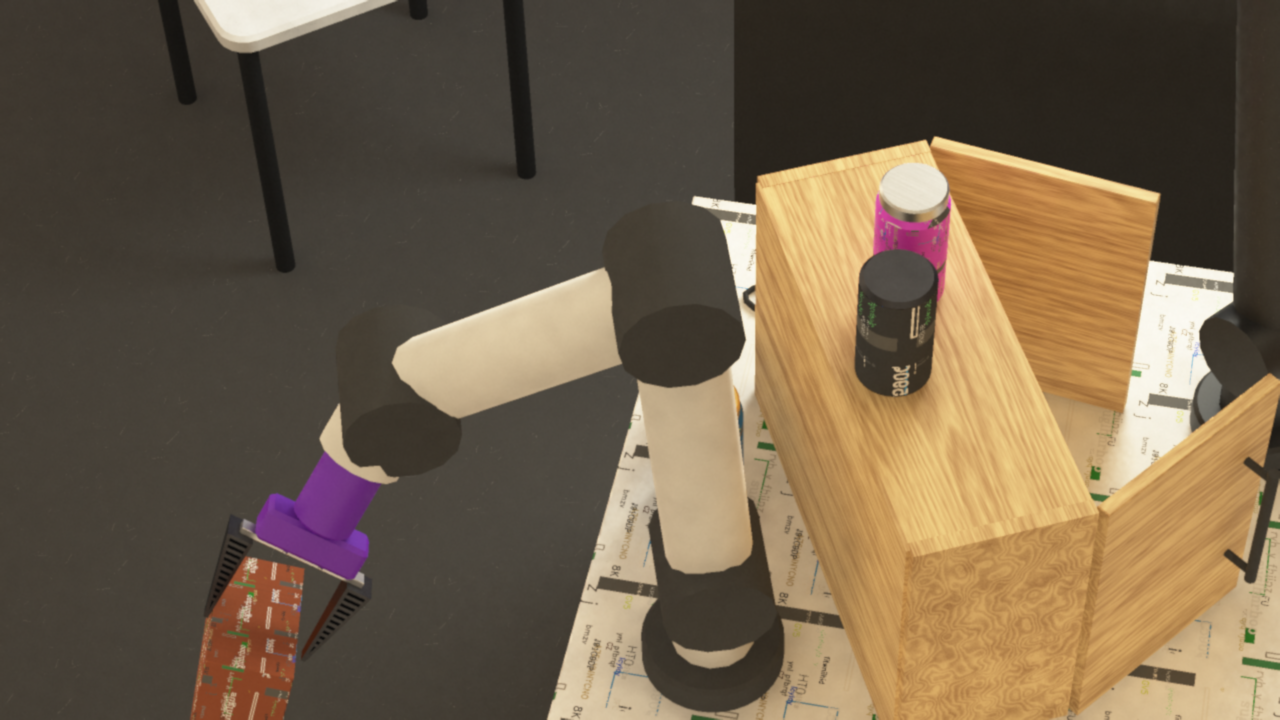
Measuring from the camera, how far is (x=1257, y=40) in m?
2.473

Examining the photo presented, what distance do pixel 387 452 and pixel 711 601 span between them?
31.1 centimetres

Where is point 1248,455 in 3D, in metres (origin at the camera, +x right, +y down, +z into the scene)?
(0.527, 0.083, 2.537)

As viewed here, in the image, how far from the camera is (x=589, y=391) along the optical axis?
3997 mm

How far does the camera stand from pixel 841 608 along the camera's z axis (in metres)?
2.695

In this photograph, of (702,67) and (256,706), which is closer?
(256,706)

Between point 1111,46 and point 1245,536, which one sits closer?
point 1245,536

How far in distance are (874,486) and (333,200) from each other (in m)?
1.931

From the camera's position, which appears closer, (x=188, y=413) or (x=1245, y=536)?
(x=1245, y=536)

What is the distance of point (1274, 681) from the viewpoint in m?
2.654

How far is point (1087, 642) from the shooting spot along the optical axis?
2.546 m

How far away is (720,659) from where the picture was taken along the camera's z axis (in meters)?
2.628

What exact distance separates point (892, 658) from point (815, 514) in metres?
0.230

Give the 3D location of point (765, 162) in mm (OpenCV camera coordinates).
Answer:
(145, -229, 3390)

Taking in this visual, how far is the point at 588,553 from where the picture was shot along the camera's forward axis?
3.823 m

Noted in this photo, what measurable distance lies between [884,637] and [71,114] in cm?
219.5

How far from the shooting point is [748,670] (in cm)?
263.4

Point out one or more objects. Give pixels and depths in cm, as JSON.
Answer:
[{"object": "can", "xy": [895, 322], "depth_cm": 240.9}]
